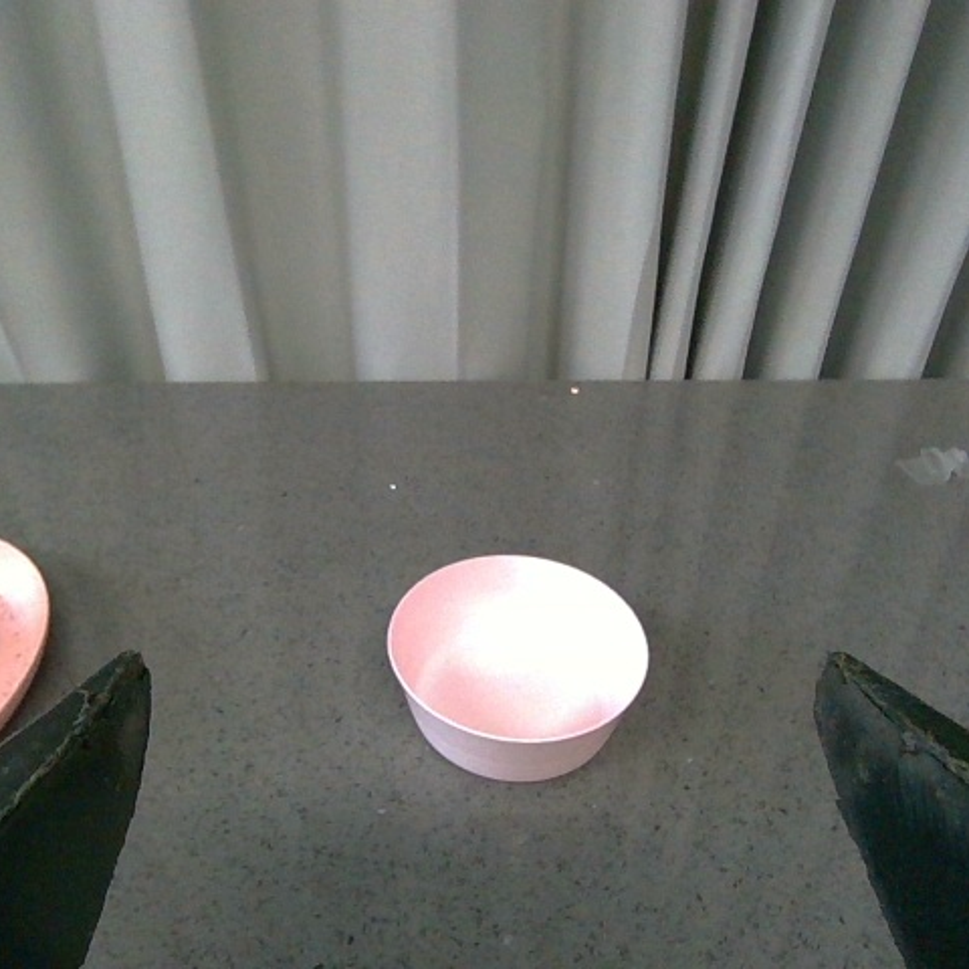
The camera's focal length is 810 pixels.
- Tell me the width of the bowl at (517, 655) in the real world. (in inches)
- 4.8 inches.
